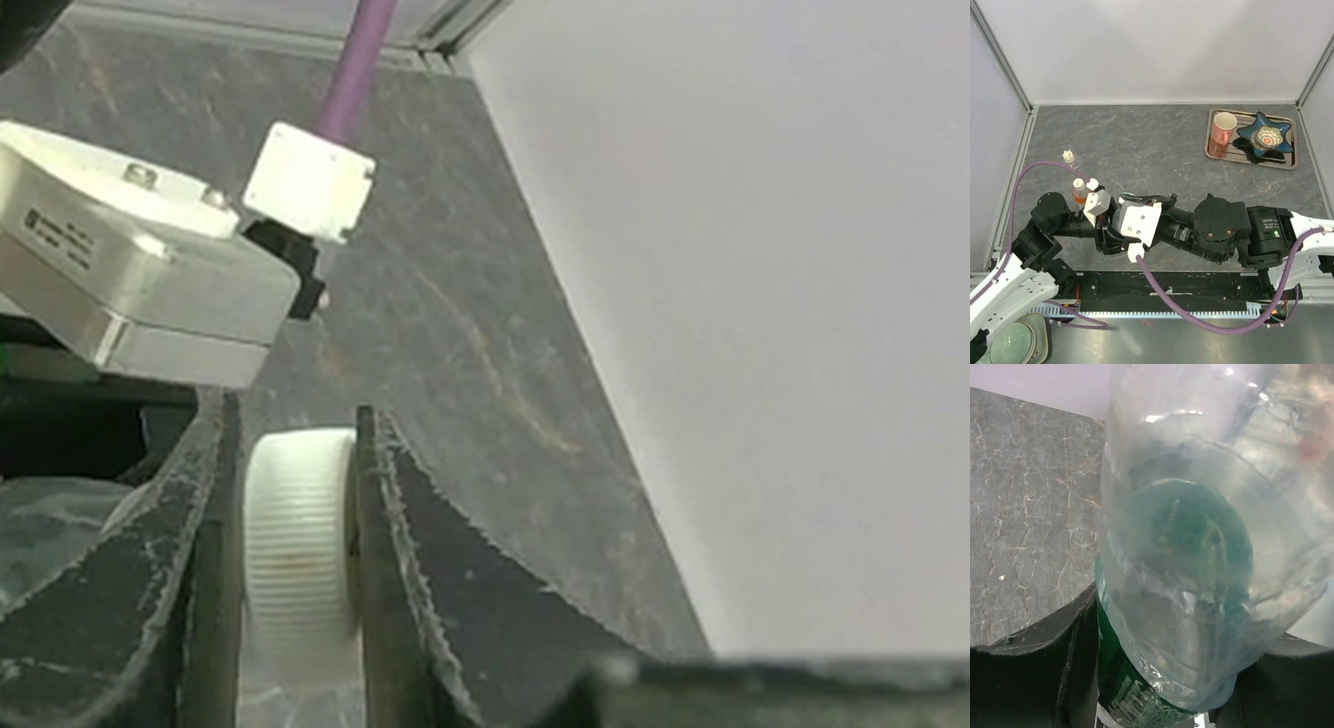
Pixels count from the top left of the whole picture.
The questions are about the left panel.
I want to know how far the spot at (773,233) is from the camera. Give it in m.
It's about 0.905 metres away.
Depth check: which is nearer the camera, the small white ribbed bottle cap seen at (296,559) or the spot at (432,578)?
The spot at (432,578), it seems.
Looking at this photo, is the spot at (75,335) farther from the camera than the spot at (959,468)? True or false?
false
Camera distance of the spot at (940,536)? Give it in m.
Depth: 0.842 metres.
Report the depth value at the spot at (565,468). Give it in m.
About 0.909 metres.
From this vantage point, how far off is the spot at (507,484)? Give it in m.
I'd say 0.862 metres.
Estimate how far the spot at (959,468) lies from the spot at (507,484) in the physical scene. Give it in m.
Best guess: 0.289 metres.
